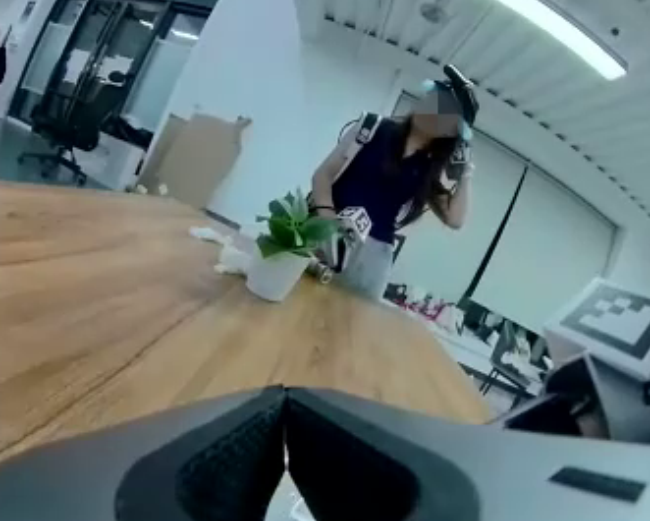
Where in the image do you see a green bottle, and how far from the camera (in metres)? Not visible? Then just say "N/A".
N/A
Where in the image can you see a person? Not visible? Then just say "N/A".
(405, 177)
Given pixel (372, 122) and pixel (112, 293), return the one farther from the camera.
pixel (372, 122)
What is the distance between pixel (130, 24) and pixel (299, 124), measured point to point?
3.15 metres
